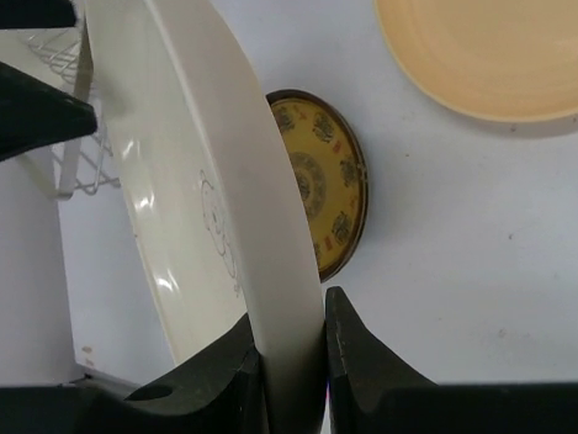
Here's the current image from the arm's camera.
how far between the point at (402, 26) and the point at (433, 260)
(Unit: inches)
5.9 inches
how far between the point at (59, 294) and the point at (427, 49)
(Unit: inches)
28.2 inches
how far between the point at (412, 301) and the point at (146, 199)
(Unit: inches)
7.3 inches
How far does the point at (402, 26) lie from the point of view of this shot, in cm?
29.7 centimeters
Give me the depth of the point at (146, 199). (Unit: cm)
26.1 centimeters
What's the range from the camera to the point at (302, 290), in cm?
10.0 centimeters
